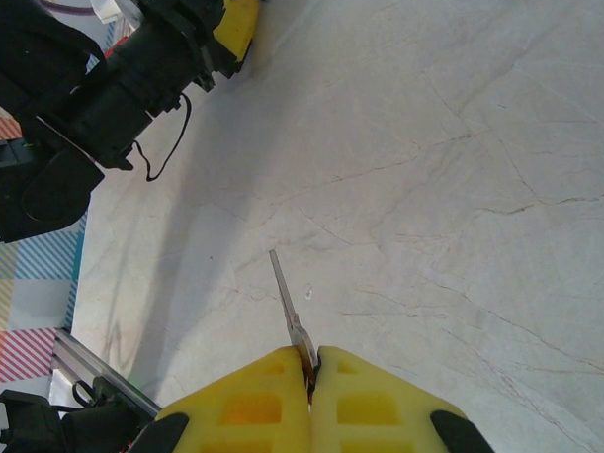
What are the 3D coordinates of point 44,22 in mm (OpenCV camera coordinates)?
(-168, -133, 251)

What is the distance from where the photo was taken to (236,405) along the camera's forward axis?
0.071 m

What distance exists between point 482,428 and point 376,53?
25.2 centimetres

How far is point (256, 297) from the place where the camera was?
343 mm

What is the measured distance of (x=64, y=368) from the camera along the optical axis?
0.644m

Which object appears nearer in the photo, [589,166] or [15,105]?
[589,166]

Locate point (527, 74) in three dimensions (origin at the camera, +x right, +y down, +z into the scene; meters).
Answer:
(0.125, -0.084, 0.213)

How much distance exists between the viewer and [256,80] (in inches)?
14.87

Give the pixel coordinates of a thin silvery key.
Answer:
[288, 302]

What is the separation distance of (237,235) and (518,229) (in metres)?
0.241

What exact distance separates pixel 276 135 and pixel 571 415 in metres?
0.283

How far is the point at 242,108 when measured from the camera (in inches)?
15.28

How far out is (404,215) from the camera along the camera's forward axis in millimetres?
254

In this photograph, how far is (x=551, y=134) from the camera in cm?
20.2

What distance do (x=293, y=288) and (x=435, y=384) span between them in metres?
0.129

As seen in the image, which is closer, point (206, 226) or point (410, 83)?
point (410, 83)

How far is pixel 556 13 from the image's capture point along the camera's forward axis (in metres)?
0.206

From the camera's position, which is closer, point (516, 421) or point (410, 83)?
point (516, 421)
